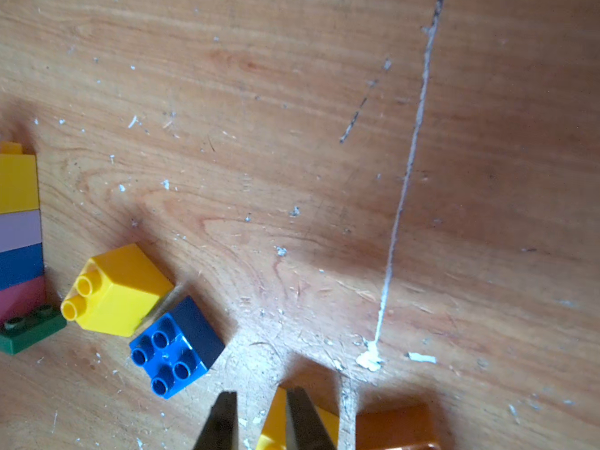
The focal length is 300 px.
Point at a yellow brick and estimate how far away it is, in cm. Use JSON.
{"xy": [119, 285], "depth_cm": 13.6}
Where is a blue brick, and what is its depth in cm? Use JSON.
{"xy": [176, 348], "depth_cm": 14.2}
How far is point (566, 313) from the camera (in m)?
0.107
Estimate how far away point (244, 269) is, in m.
0.144
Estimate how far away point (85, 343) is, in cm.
18.8
